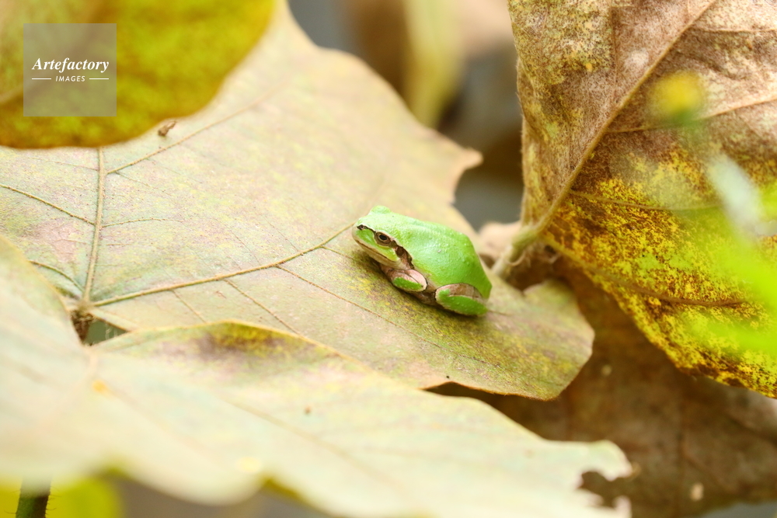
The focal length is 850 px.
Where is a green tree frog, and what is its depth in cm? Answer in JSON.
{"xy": [426, 260], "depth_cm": 18.1}
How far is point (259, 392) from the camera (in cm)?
11.9
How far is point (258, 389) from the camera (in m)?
0.119
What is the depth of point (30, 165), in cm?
14.9
